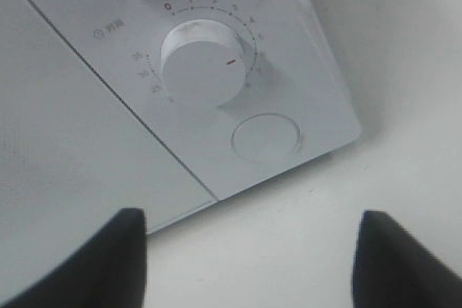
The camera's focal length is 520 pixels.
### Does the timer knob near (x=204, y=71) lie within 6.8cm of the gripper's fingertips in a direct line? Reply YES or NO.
NO

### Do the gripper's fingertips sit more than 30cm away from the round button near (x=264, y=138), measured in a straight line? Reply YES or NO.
NO

